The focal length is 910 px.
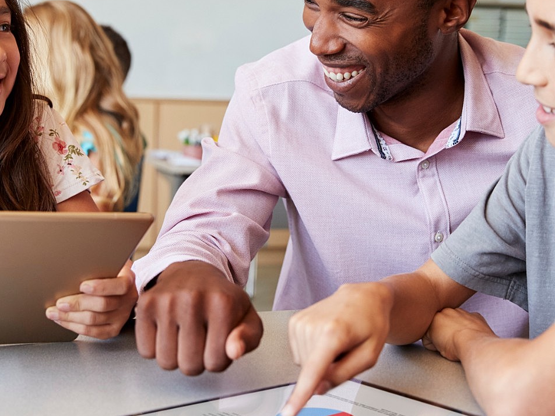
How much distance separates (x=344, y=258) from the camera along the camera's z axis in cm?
151

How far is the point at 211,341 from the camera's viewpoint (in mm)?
900

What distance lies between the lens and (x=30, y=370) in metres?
0.95

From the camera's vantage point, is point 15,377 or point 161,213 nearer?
point 15,377

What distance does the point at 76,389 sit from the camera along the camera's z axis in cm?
89

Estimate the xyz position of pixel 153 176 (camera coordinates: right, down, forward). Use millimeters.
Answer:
(-788, -203, 5766)

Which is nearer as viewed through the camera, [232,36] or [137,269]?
[137,269]

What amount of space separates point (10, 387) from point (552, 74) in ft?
2.01

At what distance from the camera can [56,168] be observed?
4.98 ft

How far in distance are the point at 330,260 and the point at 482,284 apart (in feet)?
1.31

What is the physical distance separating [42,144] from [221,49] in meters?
4.35

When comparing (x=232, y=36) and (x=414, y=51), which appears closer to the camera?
(x=414, y=51)

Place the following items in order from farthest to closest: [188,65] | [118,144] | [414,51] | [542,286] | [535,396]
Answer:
[188,65]
[118,144]
[414,51]
[542,286]
[535,396]

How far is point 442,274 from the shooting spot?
1.16 m

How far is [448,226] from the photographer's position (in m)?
1.48

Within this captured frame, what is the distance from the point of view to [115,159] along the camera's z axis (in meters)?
2.92

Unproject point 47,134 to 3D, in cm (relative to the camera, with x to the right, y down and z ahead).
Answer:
(-39, -13, 154)

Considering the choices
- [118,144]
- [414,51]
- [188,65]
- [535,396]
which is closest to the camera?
[535,396]

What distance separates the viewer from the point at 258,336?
924 millimetres

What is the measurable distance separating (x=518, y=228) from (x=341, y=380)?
1.32 feet

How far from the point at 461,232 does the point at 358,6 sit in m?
0.44

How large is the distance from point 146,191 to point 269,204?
4322 mm

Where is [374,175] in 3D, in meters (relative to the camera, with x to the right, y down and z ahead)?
(0.16, -0.05, 1.52)
